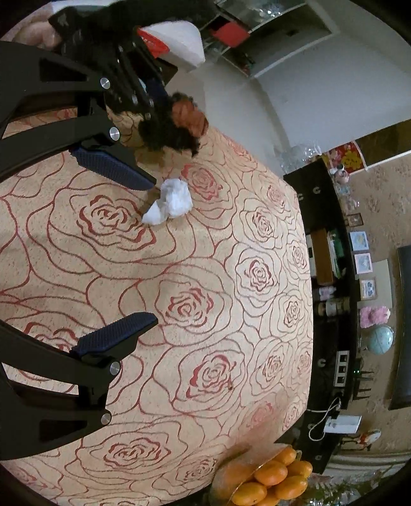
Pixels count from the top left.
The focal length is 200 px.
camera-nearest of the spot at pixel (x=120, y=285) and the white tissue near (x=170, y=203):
the spot at pixel (x=120, y=285)
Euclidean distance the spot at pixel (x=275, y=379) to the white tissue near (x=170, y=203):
33.8cm
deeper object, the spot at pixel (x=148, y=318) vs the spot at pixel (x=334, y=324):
the spot at pixel (x=334, y=324)
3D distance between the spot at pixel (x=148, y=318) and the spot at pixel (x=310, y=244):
131.7cm
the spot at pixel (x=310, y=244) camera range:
117.7cm
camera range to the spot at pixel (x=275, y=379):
28.0cm
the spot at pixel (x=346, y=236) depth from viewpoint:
94.8cm
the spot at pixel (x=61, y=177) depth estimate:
14.2cm
